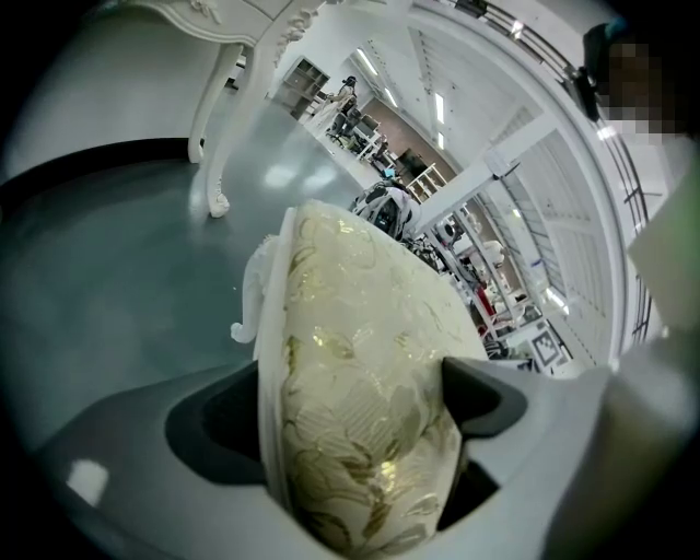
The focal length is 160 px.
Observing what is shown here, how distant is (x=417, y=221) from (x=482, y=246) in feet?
3.046

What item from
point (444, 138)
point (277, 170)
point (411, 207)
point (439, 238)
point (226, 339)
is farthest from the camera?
point (444, 138)

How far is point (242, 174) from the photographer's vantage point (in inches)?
26.91

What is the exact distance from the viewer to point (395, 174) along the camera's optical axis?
5.104 meters

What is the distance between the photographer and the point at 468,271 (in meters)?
1.776

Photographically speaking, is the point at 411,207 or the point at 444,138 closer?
the point at 411,207

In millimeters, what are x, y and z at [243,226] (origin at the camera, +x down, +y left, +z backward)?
(-209, 431, -551)

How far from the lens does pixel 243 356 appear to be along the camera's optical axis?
355 millimetres

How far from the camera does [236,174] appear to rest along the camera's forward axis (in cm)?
65.6

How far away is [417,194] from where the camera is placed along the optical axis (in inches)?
204.35

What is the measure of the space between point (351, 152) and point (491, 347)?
18.963 feet

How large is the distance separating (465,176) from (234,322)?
7.035 ft

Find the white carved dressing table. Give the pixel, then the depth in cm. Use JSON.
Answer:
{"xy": [222, 150], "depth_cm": 31.7}

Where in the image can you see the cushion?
(350, 294)

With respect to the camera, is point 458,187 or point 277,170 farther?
point 458,187

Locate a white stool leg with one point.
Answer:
(249, 301)

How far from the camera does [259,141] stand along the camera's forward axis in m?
0.986

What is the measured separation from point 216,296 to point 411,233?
5.611ft

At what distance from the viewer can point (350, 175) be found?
1.928m

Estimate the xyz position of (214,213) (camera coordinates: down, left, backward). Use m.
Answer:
(-0.235, 0.490, -0.452)
